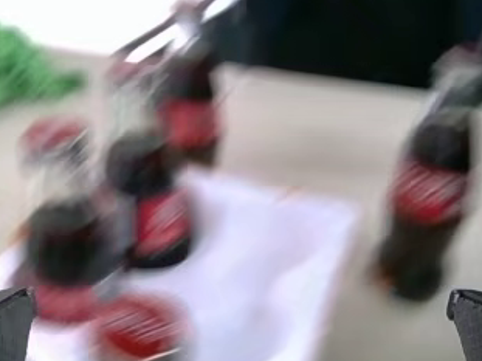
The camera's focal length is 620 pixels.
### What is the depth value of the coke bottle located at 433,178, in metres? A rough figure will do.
0.39 metres

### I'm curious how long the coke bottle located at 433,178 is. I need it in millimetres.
160 millimetres

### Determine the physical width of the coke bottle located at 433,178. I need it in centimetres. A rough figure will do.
5 centimetres

